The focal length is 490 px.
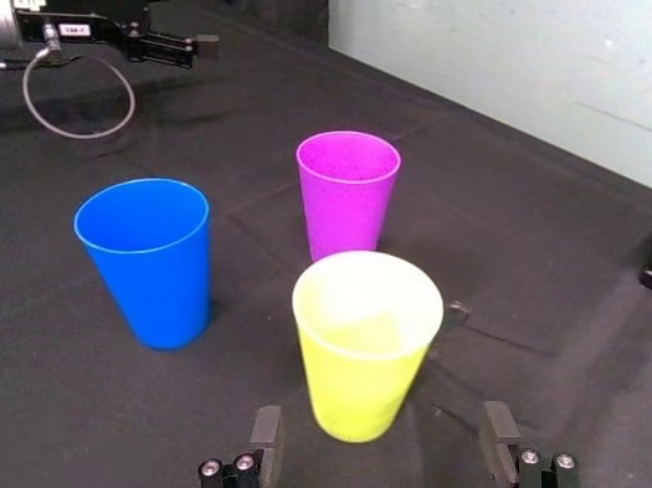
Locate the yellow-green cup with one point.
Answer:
[365,344]

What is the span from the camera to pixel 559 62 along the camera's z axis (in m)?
0.724

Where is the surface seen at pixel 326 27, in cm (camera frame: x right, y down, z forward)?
(0.1, -39.9, 92.7)

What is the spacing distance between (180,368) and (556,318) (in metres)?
0.238

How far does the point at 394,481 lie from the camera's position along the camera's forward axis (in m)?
0.226

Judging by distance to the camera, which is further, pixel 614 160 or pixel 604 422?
pixel 614 160

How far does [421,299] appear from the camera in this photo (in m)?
0.219

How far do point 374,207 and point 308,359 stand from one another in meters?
0.122

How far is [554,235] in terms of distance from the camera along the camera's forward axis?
1.263 ft

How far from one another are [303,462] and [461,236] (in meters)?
0.218

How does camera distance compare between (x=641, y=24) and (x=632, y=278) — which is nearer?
(x=632, y=278)

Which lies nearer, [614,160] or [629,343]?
[629,343]

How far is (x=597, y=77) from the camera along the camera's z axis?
688 mm

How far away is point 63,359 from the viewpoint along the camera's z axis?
27.4 centimetres

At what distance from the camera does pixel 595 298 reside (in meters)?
0.330

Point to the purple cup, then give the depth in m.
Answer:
(347, 194), 0.283 m

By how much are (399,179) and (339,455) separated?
0.268m

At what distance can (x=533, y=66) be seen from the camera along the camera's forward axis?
757 millimetres

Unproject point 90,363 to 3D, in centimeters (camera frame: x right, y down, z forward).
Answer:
(-13.0, 6.6, 27.2)
